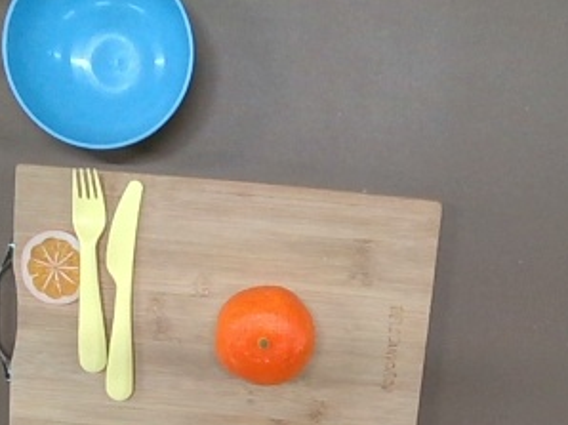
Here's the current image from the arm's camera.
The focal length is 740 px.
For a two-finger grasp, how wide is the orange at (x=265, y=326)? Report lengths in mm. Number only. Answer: 70
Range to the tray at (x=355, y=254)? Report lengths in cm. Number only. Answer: 57
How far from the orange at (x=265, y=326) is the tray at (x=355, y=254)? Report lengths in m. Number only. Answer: 0.10
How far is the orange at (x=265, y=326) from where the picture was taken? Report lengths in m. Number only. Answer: 0.52
